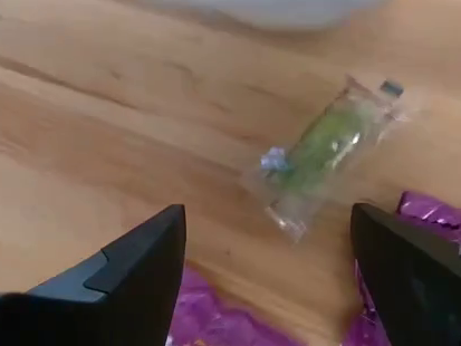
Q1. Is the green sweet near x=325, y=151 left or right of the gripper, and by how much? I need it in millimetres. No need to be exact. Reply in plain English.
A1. For the green sweet near x=325, y=151: 27mm right.

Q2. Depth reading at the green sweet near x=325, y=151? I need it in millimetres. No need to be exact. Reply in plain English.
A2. That's 163mm.

